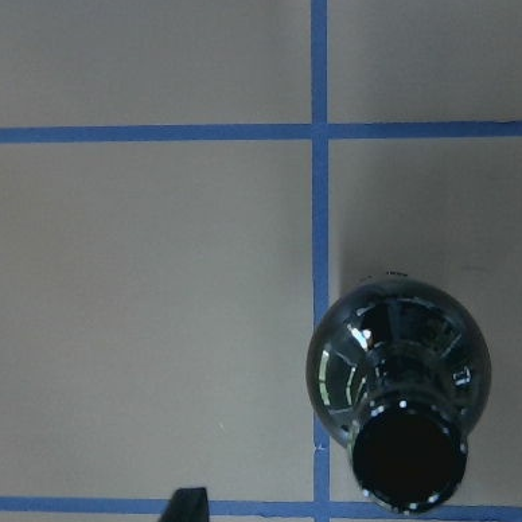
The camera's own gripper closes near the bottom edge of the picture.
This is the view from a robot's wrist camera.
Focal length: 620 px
You point straight at the bottle after moving 0 centimeters to the right and 3 centimeters up.
